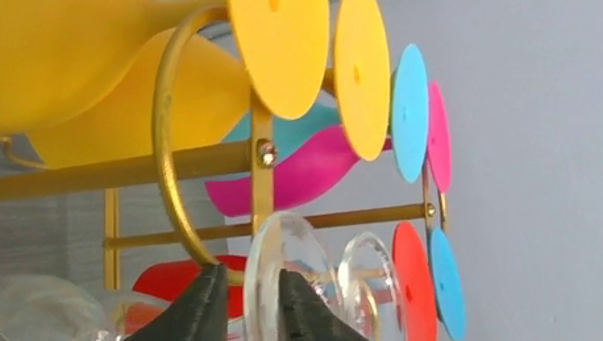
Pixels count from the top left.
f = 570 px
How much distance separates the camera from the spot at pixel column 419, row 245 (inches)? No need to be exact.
Maybe 13 inches.
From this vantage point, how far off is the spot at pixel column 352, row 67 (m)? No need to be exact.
I'd say 0.24 metres.
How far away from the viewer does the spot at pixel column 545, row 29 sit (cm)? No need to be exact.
Approximately 66 centimetres.
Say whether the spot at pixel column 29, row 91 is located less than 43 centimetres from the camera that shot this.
Yes
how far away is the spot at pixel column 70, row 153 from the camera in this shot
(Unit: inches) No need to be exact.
Its depth is about 11 inches.
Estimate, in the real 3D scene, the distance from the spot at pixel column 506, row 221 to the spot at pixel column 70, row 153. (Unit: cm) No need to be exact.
Straight line: 52 centimetres.
